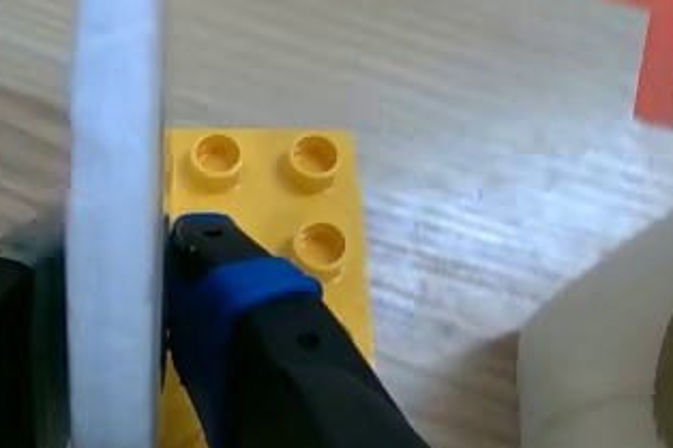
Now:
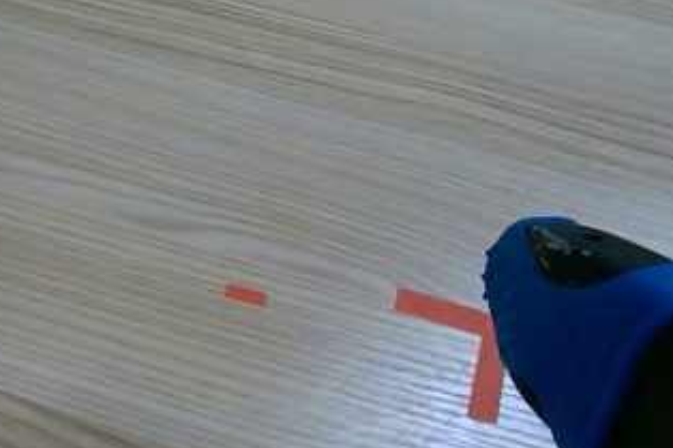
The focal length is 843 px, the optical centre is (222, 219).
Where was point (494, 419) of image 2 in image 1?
[672, 122]
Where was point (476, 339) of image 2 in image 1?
[643, 17]
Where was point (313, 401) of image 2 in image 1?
[407, 89]
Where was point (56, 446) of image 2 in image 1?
[9, 140]
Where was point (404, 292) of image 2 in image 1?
out of view
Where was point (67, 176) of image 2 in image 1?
out of view
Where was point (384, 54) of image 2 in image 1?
out of view
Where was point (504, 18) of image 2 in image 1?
out of view
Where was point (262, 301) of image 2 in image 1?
out of view
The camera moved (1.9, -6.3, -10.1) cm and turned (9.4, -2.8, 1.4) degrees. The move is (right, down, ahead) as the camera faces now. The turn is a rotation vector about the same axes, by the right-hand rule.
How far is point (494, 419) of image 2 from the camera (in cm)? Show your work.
Match in image 1: (672, 122)
Lens distortion: small
With the camera's turn undone = (672, 122) rotated by (-9.4, 2.8, -1.4) degrees = (722, 248)
Shift in x = 722 - 494 = 228 px
Pixels from centre = 722 - 222 = 500 px
Depth = (focal length * move right - pixels from centre * move ahead) / shift = (843 * 1.9 - 500 * (-10.1)) / 228 = (1601.7 - (-5050)) / 228 = 6651.7 / 228 = 29.2 cm
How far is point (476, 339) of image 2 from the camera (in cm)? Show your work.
Match in image 1: (643, 17)
Lens distortion: small
With the camera's turn undone = (643, 17) rotated by (-9.4, 2.8, -1.4) degrees = (680, 145)
Shift in x = 680 - 476 = 204 px
Pixels from centre = 680 - 222 = 458 px
Depth = (focal length * move right - pixels from centre * move ahead) / shift = (843 * 1.9 - 458 * (-10.1)) / 204 = (1601.7 - (-4625.8)) / 204 = 6227.5 / 204 = 30.5 cm
